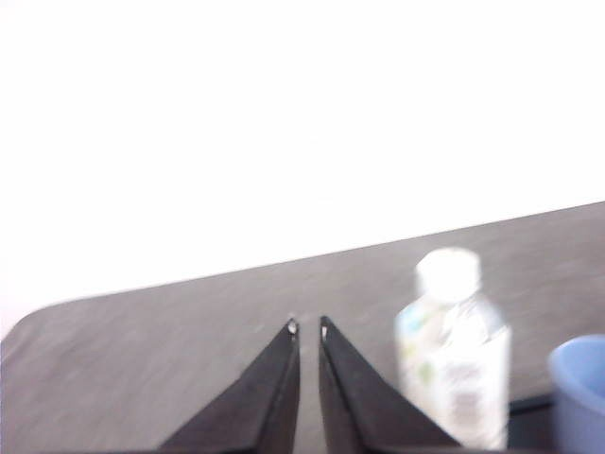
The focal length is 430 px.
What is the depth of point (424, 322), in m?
0.266
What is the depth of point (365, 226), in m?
0.790
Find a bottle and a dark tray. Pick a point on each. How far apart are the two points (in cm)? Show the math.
Bottle: at (452, 335), depth: about 25.9 cm
Dark tray: at (530, 426), depth: about 39.8 cm
Offset in the image plane: about 16.8 cm
Depth offset = 39.8 - 25.9 = 13.9 cm
Straight-line distance = sqrt(offset in the image plane^2 + depth offset^2) = sqrt(16.8^2 + 13.9^2) = 21.8 cm
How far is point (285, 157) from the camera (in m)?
0.717
